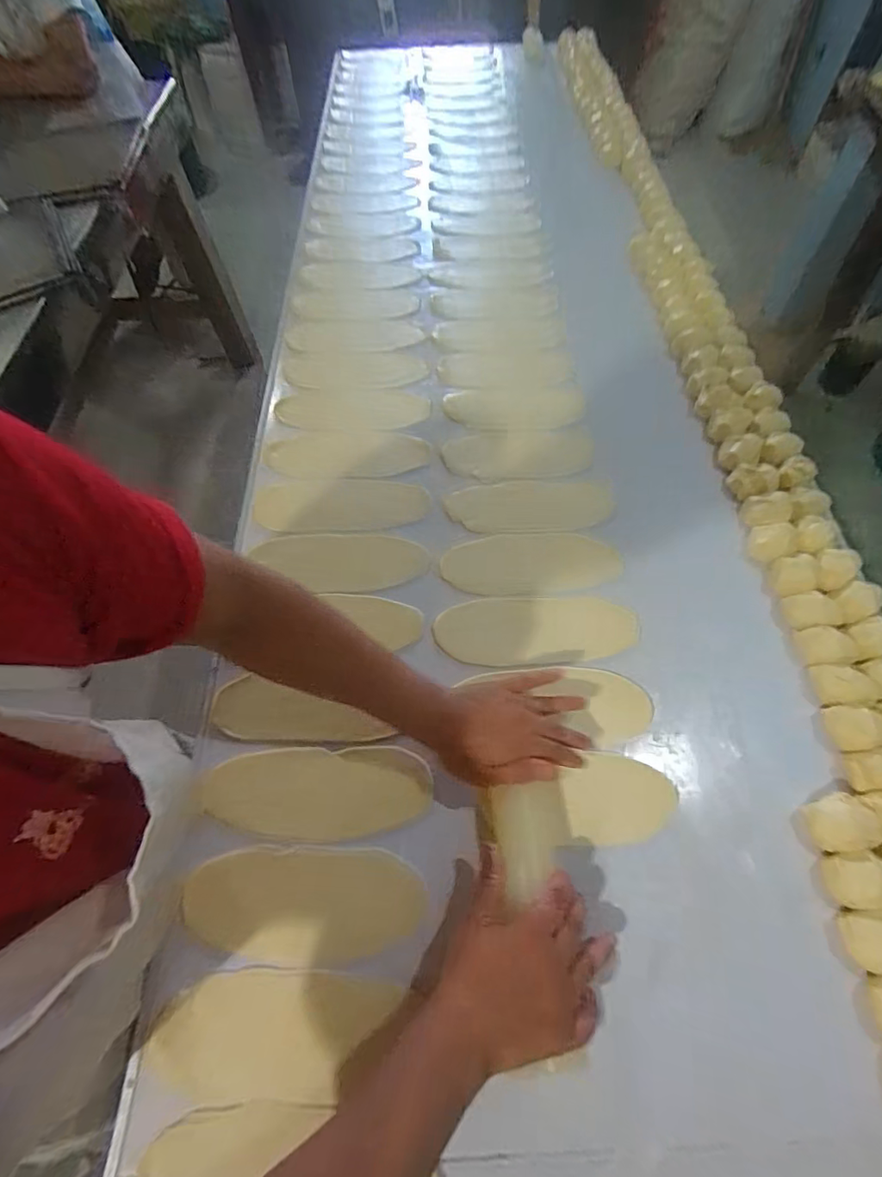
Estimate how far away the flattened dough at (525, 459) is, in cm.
75.8
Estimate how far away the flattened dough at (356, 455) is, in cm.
76.3
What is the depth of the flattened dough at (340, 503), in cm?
71.3
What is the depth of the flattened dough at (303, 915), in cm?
46.2
